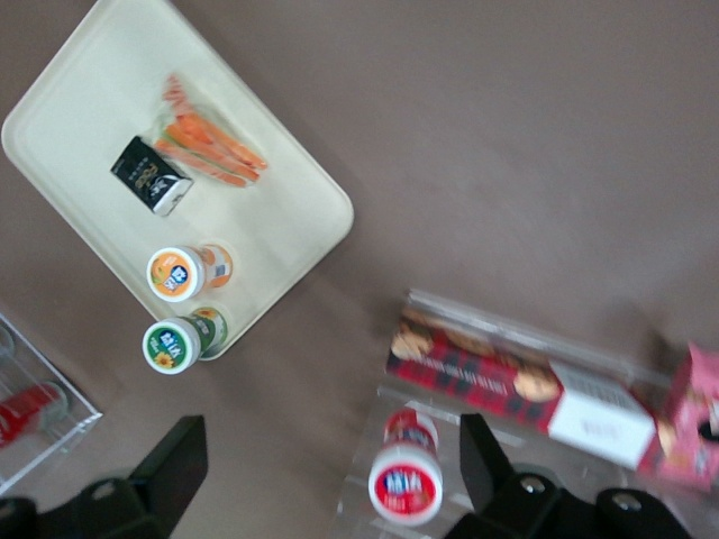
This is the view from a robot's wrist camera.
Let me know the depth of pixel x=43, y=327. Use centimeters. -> 54.8
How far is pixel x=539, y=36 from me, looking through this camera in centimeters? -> 42.6
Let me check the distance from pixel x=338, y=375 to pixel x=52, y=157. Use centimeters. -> 43.3
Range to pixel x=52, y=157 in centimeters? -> 51.8
